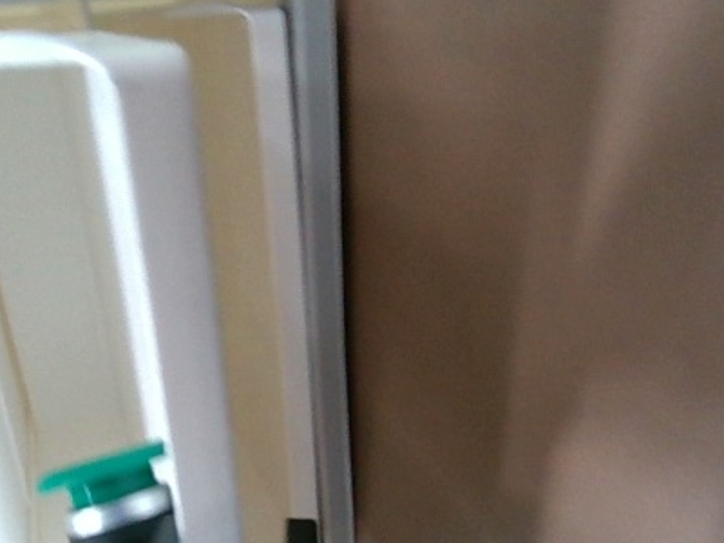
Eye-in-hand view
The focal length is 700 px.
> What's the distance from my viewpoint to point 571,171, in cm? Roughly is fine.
about 15 cm
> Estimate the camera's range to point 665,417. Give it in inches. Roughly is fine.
about 5 in
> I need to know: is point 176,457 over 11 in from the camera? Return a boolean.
false
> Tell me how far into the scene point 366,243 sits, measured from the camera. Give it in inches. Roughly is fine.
about 10 in
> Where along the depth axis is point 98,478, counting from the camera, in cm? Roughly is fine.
about 17 cm
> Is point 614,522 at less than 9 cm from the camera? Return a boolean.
false
